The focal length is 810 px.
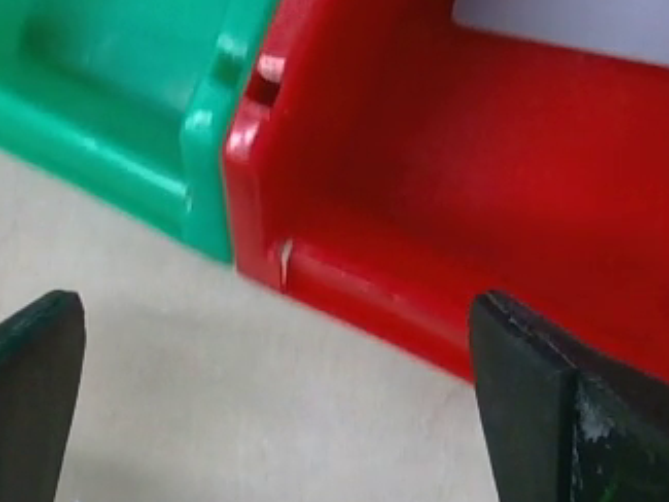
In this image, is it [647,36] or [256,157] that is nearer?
[256,157]

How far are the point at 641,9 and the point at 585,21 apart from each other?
0.045 ft

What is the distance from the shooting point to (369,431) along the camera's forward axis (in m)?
0.26

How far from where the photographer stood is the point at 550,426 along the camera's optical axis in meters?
0.11

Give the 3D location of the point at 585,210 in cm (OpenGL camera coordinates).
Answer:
(7.0, 1.1, -23.0)

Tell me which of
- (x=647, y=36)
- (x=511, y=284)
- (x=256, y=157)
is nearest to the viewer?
(x=256, y=157)

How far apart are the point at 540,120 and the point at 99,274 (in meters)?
0.15

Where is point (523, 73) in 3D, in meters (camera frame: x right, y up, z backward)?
(0.052, 0.050, -0.227)

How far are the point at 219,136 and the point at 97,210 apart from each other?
11.3cm

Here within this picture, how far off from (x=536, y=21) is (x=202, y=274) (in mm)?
128

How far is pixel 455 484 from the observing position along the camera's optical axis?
255mm

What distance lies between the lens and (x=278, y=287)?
219mm

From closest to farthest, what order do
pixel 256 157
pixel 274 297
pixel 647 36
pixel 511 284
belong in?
1. pixel 256 157
2. pixel 647 36
3. pixel 511 284
4. pixel 274 297

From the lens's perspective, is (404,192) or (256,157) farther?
(404,192)

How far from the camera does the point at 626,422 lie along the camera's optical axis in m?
0.09

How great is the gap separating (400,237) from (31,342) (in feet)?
0.46

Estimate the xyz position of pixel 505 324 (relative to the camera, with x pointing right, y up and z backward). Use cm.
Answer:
(2.7, -1.2, -13.4)

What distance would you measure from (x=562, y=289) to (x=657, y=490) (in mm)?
159

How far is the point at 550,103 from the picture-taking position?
0.743 feet

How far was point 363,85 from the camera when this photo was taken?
224 mm

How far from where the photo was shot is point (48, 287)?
0.920 feet

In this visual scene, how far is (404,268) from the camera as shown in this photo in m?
0.22

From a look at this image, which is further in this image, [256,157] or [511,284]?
[511,284]
